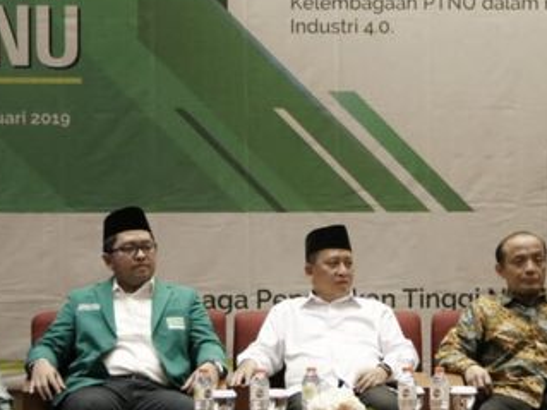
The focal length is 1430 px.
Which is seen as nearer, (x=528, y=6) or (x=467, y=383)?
(x=467, y=383)

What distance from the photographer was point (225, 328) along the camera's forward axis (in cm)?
524

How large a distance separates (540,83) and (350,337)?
145 cm

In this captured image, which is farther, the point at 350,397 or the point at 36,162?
the point at 36,162

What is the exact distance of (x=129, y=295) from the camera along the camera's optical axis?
5.02m

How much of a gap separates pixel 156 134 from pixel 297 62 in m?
0.63

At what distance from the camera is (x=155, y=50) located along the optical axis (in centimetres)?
569

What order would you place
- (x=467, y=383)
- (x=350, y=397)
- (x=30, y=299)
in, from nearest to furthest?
(x=350, y=397), (x=467, y=383), (x=30, y=299)

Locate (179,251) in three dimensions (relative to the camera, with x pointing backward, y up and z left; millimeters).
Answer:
(-5677, -184, 373)

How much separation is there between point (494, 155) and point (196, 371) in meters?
1.74

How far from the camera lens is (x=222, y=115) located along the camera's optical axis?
18.7 ft

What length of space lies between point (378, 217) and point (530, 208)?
2.02 ft

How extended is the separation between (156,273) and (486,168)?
1379 mm

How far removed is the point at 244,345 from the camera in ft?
16.9

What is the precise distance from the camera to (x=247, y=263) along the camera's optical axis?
5.68m

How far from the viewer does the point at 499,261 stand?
16.5 feet

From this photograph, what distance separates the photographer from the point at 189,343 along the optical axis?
4993mm

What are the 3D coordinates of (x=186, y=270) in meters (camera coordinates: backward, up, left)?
(-5.68, -0.26, 0.35)

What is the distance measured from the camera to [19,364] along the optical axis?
5.66 meters

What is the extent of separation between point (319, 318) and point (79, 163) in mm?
1263

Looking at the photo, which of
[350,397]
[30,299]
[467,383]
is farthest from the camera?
[30,299]

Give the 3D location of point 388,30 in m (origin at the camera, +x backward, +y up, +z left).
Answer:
(-5.70, 0.70, -0.46)

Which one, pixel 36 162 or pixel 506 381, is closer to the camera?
pixel 506 381
